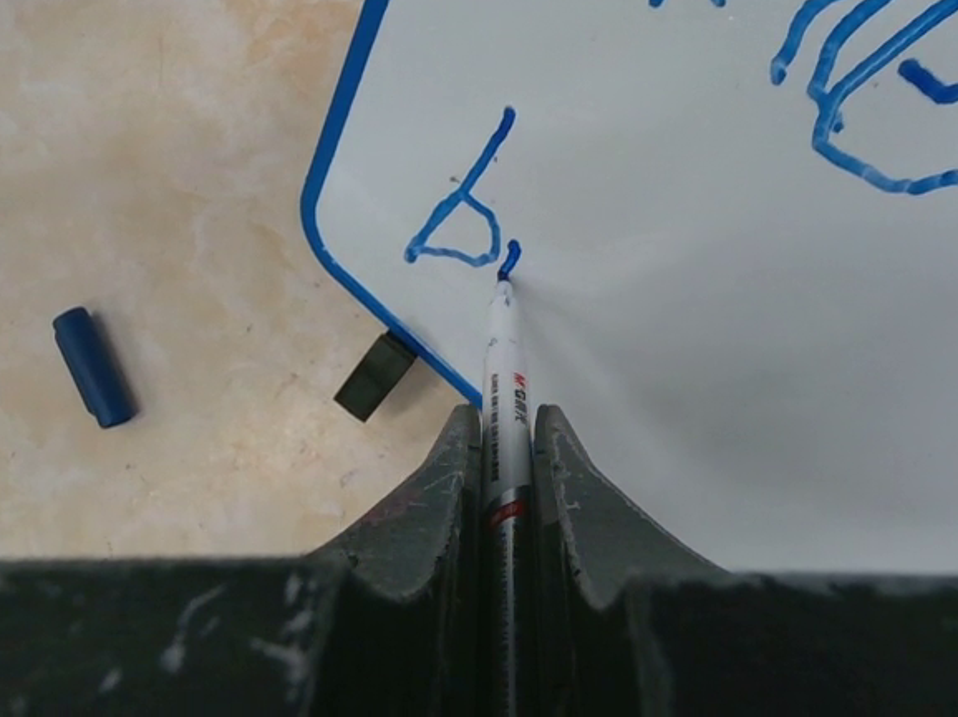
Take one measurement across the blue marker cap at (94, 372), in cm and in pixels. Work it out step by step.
Real span ≈ 4.2 cm
Opposite edges: (68, 312), (118, 424)
Span in the image = √((118 − 68)² + (424 − 312)²) = 123 px
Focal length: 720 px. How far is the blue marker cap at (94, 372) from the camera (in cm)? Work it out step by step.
Depth = focal length × real span ÷ span in the image = 720 × 4.2 ÷ 123 = 24.6 cm
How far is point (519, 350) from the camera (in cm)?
16.2
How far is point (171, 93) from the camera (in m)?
0.261
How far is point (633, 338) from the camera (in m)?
0.186
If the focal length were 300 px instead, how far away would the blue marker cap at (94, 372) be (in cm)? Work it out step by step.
Depth = focal length × real span ÷ span in the image = 300 × 4.2 ÷ 123 = 10.2 cm
